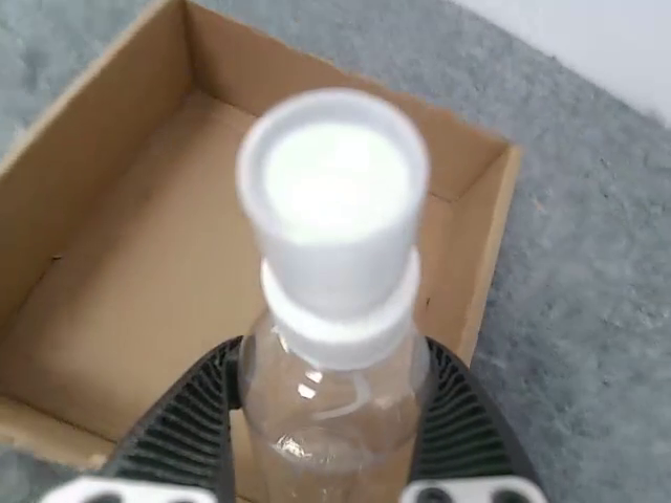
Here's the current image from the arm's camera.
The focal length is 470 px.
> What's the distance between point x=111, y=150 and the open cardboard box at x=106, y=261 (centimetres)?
4.5 centimetres or so.
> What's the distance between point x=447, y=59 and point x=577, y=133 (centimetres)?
8.7 centimetres or so.
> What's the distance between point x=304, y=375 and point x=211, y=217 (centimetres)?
13.0 centimetres or so.
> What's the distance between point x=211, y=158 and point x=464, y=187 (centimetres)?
11.9 centimetres or so.
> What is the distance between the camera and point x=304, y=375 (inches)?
Close to 3.7 inches.
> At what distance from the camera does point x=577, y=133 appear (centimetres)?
Around 27.6 centimetres.
